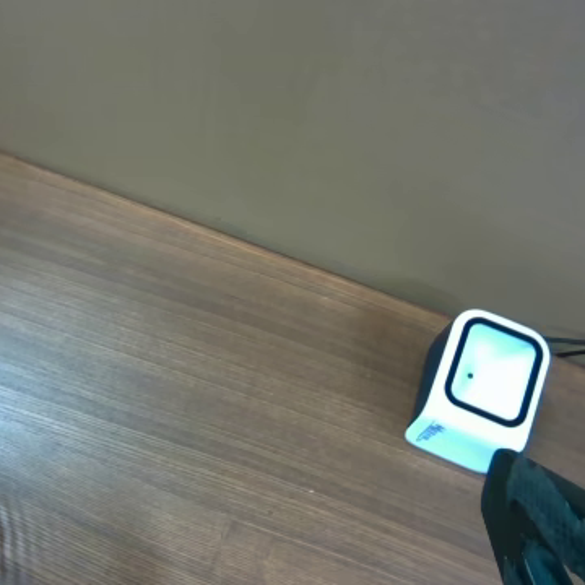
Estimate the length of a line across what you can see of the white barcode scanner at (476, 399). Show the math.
Physical size ~ 14.1 cm
Opposite edges: (458, 464), (500, 317)
Apparent size = sqrt((500 - 458)**2 + (464 - 317)**2) = 153 px
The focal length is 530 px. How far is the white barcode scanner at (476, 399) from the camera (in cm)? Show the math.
Distance = focal length * physical size / apparent size = 530 * 14.1 / 153 = 48.8 cm
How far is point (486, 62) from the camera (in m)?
0.366
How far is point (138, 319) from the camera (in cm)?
54.1
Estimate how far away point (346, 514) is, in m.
0.460
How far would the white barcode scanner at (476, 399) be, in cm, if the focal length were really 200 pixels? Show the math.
Distance = focal length * physical size / apparent size = 200 * 14.1 / 153 = 18.4 cm
